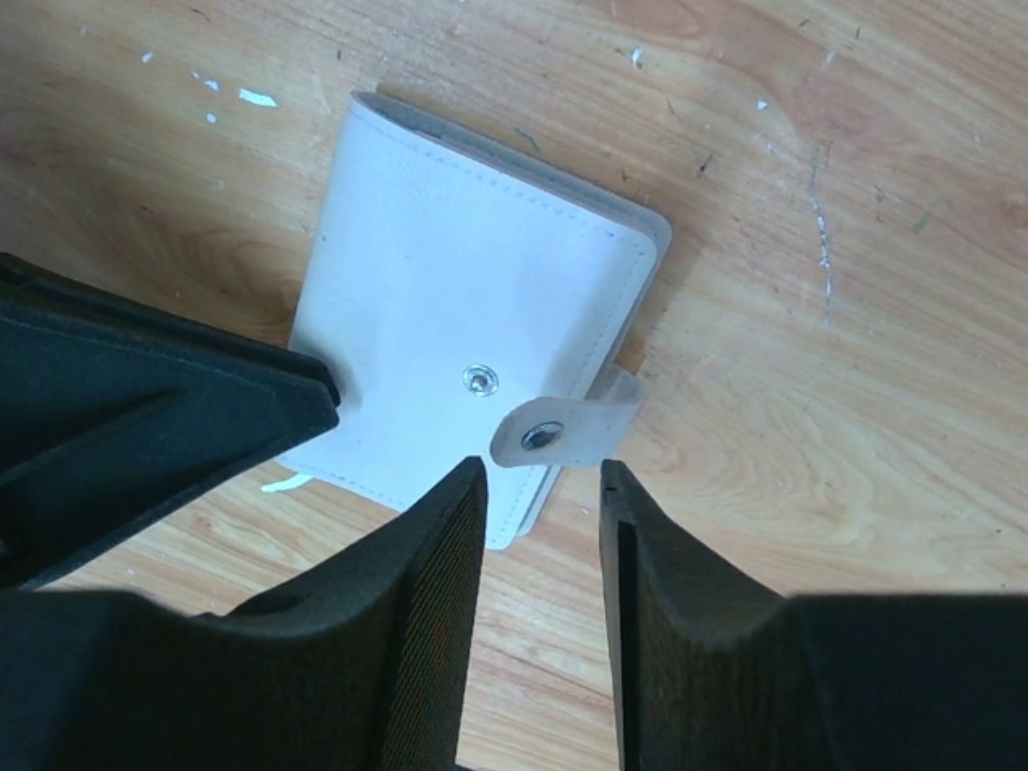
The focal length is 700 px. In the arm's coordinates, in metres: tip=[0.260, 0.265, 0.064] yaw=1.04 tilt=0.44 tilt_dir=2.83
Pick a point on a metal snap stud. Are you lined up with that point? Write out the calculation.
Metal snap stud: pixel (541, 433)
Going straight down, the gripper lands at: (549, 455)
Gap right in the image ≈ -0.001 m
Gap up in the image ≈ 0.006 m
Image right, in the arm's axes = (cos(yaw), sin(yaw)) = (cos(1.04), sin(1.04)) = (0.506, 0.862)
Image up, in the arm's axes = (-sin(yaw), cos(yaw)) = (-0.862, 0.506)
Move = gap right × image right + gap up × image up = -0.001 × (0.506, 0.862) + 0.006 × (-0.862, 0.506) = (-0.006, 0.002) m
Goal = tip + move = (0.260, 0.265) + (-0.006, 0.002) = (0.254, 0.267) m
Length of the move = √((-0.006)² + 0.002²) = 0.006 m
Lined up (within 0.02 m)? 0.006 < 0.02, so yes
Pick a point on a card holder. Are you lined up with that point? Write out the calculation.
Card holder: pixel (480, 274)
Going straight down, the gripper lands at: (549, 455)
Gap right in the image ≈ -0.018 m
Gap up in the image ≈ 0.037 m
Image right, in the arm's axes = (cos(yaw), sin(yaw)) = (cos(1.04), sin(1.04)) = (0.506, 0.862)
Image up, in the arm's axes = (-sin(yaw), cos(yaw)) = (-0.862, 0.506)
Move = gap right × image right + gap up × image up = -0.018 × (0.506, 0.862) + 0.037 × (-0.862, 0.506) = (-0.041, 0.003) m
Goal = tip + move = (0.260, 0.265) + (-0.041, 0.003) = (0.219, 0.268) m
Length of the move = √((-0.041)² + 0.003²) = 0.041 m
Lined up (within 0.02 m)? 0.041 ≥ 0.02, so no
